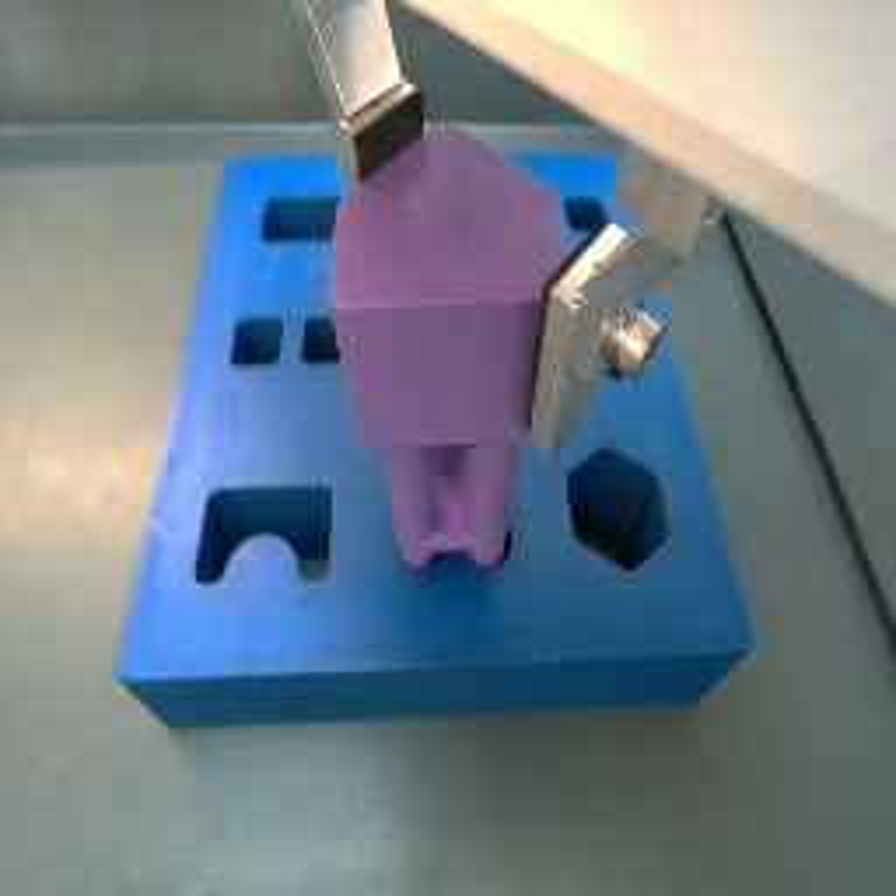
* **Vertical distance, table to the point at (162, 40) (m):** 0.043
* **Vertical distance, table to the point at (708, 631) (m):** 0.049
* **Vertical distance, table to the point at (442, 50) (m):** 0.040
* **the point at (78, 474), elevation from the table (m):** 0.000
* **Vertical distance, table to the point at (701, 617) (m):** 0.050
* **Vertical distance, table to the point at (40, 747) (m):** 0.000
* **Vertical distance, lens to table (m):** 0.238
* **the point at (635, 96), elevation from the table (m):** 0.200
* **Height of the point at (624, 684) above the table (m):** 0.026
